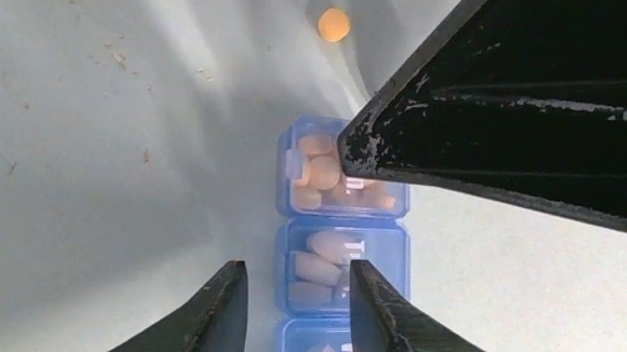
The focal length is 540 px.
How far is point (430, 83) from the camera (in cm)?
12.7
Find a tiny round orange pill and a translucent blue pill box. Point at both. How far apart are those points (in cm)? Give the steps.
Tiny round orange pill: pixel (332, 25), depth ≈ 18.0 cm
Translucent blue pill box: pixel (322, 244), depth ≈ 16.2 cm
Difference in the image plane ≈ 7.2 cm
Depth difference = 18.0 − 16.2 = 1.8 cm
Total distance = √(difference in the image plane² + depth difference²) = √(7.2² + 1.8²) = 7.4 cm
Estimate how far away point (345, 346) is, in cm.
15.8
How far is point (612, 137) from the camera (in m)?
0.11
